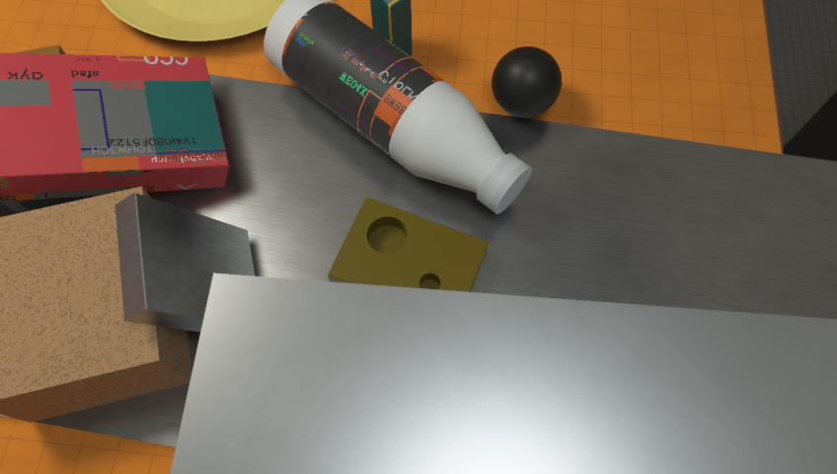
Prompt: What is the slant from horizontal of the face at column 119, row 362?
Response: About 0°.

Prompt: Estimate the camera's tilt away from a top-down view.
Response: About 24°.

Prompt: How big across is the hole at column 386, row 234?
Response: About 0.8 inches.

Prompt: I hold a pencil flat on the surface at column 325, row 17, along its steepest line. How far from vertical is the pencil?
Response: About 81°.

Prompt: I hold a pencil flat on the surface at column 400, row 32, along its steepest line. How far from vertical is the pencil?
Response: About 0°.

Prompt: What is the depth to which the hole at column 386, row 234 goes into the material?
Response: About 0.4 inches.

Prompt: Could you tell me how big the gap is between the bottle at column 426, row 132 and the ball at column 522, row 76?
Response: About 0.8 inches.

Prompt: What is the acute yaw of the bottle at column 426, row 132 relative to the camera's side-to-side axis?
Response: About 41°.

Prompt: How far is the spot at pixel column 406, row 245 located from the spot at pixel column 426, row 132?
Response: About 2.3 inches.

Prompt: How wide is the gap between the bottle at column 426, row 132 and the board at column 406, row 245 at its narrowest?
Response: About 0.6 inches.

